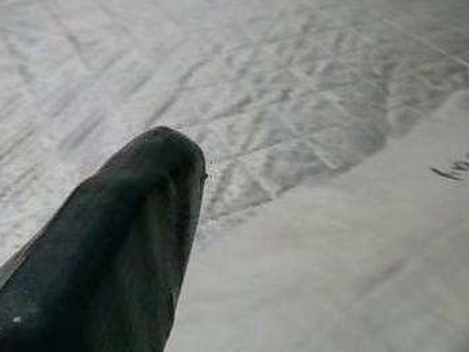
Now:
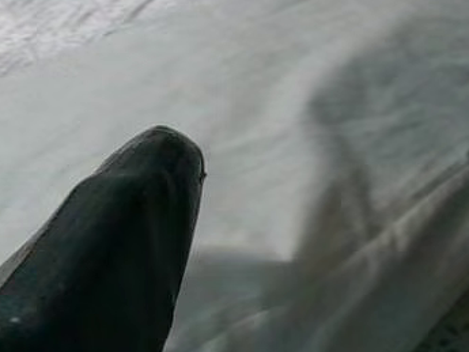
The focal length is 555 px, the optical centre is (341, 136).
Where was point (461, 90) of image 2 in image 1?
out of view
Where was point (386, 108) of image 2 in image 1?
out of view
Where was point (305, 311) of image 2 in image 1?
out of view
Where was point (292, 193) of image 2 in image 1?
out of view
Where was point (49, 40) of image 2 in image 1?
hidden
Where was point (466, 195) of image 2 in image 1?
out of view
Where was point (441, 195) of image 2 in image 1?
out of view
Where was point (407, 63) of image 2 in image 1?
out of view
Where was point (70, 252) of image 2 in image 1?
on the gripper
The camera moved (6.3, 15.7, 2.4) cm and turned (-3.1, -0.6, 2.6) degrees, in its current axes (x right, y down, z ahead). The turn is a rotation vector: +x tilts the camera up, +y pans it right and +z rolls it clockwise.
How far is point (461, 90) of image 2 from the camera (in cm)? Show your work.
Match in image 1: out of view, so can't triangulate
Estimated depth ≈ 31.3 cm
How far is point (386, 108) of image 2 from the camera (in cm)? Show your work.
Match in image 1: out of view, so can't triangulate
Estimated depth ≈ 28.7 cm
